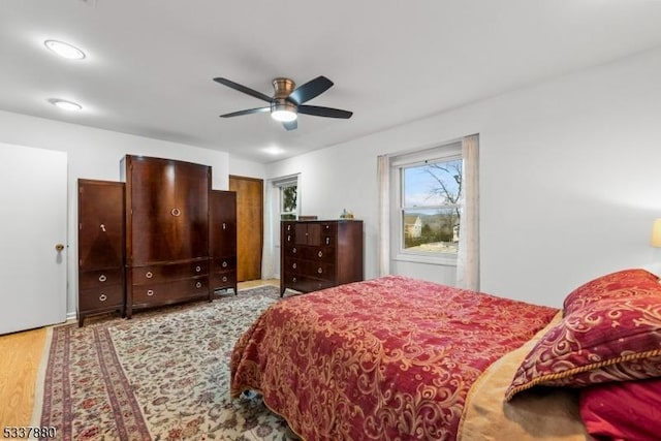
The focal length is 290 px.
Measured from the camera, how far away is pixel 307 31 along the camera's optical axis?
6.28ft

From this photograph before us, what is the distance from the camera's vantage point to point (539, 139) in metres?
2.64

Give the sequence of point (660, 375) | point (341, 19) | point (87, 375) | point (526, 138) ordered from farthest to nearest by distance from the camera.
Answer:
point (526, 138), point (87, 375), point (341, 19), point (660, 375)

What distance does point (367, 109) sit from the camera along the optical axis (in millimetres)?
3232

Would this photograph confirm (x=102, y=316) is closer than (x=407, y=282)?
No

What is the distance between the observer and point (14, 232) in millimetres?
3090

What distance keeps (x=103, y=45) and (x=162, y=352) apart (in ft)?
8.17

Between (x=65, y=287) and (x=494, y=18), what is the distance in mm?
4866

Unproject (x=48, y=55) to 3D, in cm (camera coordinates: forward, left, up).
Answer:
(216, 210, 123)

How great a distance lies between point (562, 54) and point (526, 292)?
2.01 metres

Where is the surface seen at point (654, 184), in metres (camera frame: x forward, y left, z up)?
(2.14, -2.39, 0.27)

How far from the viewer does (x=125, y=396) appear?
77.9 inches

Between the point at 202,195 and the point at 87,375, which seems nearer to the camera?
the point at 87,375

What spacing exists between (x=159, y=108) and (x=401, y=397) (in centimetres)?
354

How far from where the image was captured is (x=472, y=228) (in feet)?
10.1

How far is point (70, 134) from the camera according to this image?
3.67 metres

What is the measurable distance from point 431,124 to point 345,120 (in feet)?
3.35

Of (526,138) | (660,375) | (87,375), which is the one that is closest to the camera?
(660,375)

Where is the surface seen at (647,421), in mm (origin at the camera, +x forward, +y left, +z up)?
(669, -729, -464)

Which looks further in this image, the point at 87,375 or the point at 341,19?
the point at 87,375

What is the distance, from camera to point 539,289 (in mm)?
2654

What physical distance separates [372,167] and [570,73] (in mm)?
2254

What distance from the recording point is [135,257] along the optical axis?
3.57 meters
